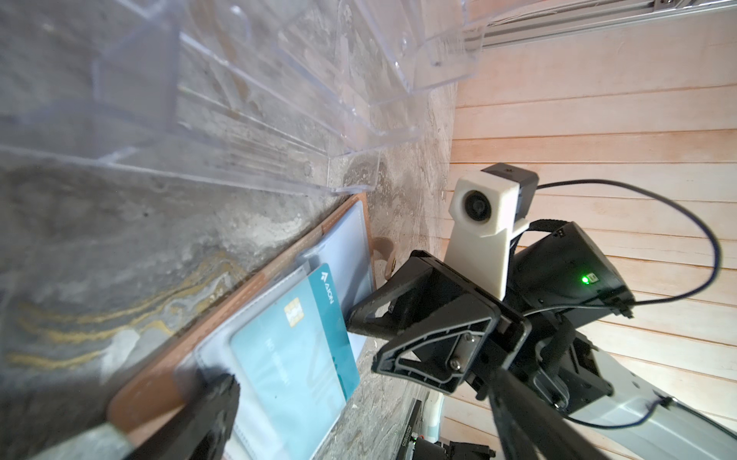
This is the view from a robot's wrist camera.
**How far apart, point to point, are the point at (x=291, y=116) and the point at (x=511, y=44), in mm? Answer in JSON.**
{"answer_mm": 682}

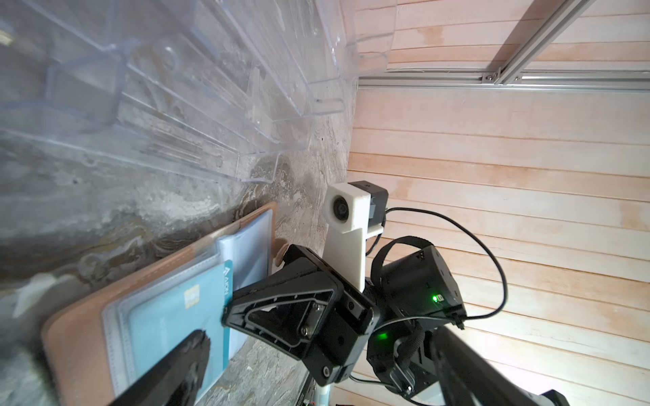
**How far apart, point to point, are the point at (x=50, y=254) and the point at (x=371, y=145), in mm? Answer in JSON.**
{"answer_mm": 702}

